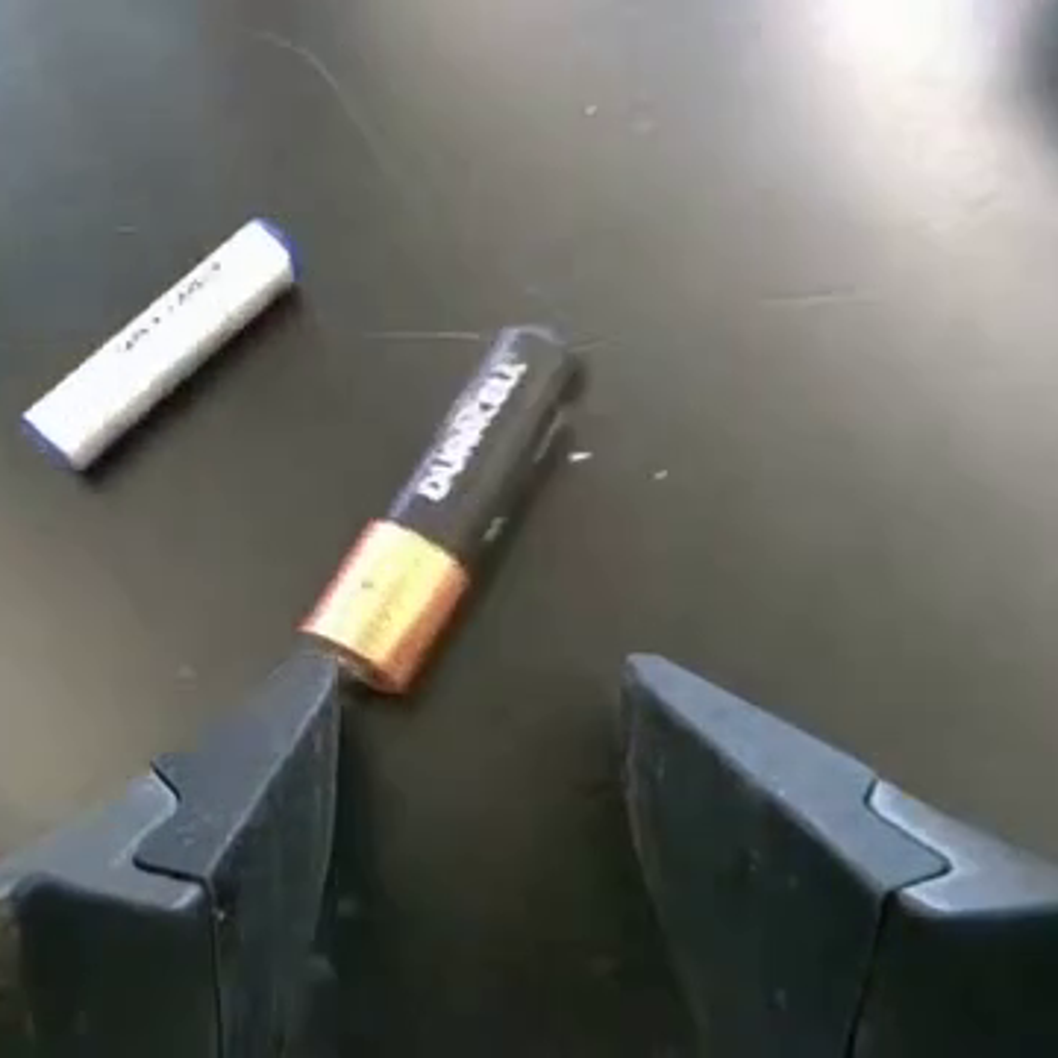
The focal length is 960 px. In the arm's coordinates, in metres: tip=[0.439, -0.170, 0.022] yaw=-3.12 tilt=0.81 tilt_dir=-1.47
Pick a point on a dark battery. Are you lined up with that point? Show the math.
Dark battery: at (445, 506)
Where the gripper would land, going straight down: (481, 715)
Offset right in the picture ≈ -0.004 m
Offset up in the picture ≈ 0.023 m
Picture right, in the arm's axes = (cos(yaw), sin(yaw)) = (cos(-3.12), sin(-3.12)) = (-1.000, -0.022)
Picture up, in the arm's axes = (-sin(yaw), cos(yaw)) = (0.022, -1.000)
Move = offset right × picture right + offset up × picture up = -0.004 × (-1.000, -0.022) + 0.023 × (0.022, -1.000) = (0.005, -0.023) m
New position = tip + move = (0.439, -0.170) + (0.005, -0.023) = (0.444, -0.193) m
Distance to move = √(0.005² + (-0.023)²) = 0.024 m
Lined up (within 0.02 m)? 0.024 ≥ 0.02, so no
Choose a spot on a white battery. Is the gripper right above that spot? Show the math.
White battery: at (166, 342)
Where the gripper would land, going straight down: (481, 715)
Offset right in the picture ≈ -0.039 m
Offset up in the picture ≈ 0.048 m
Picture right, in the arm's axes = (cos(yaw), sin(yaw)) = (cos(-3.12), sin(-3.12)) = (-1.000, -0.022)
Picture up, in the arm's axes = (-sin(yaw), cos(yaw)) = (0.022, -1.000)
Move = offset right × picture right + offset up × picture up = -0.039 × (-1.000, -0.022) + 0.048 × (0.022, -1.000) = (0.040, -0.047) m
New position = tip + move = (0.439, -0.170) + (0.040, -0.047) = (0.479, -0.217) m
Distance to move = √(0.040² + (-0.047)²) = 0.062 m
Lined up (within 0.02 m)? 0.062 ≥ 0.02, so no
